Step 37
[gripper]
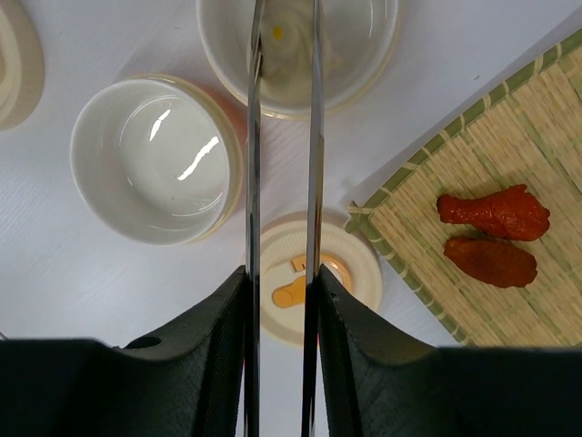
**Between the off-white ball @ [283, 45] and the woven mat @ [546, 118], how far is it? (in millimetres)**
180

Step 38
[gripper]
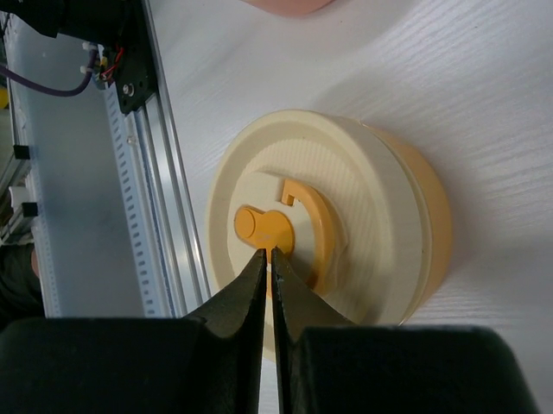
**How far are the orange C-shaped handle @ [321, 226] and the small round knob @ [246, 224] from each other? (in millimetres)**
46

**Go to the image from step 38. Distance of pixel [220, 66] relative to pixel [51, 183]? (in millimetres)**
505

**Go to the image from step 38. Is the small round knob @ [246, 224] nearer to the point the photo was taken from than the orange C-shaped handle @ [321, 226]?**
No

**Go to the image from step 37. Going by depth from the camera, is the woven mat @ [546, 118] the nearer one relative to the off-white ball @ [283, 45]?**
No

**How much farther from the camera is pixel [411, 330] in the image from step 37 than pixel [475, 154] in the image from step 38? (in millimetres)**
145

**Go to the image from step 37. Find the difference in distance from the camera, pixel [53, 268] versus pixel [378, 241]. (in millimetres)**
66

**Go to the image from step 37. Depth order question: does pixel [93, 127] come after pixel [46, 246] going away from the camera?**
No

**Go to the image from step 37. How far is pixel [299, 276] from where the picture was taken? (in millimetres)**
279

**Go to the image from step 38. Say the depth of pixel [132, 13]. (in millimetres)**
347

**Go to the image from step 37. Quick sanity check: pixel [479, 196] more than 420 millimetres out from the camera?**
No

